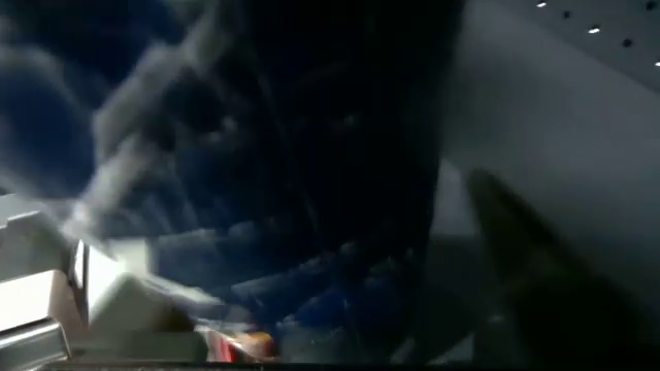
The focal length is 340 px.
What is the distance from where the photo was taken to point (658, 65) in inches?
8.65

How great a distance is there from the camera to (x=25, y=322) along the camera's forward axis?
0.295 m

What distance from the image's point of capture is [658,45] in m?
0.217
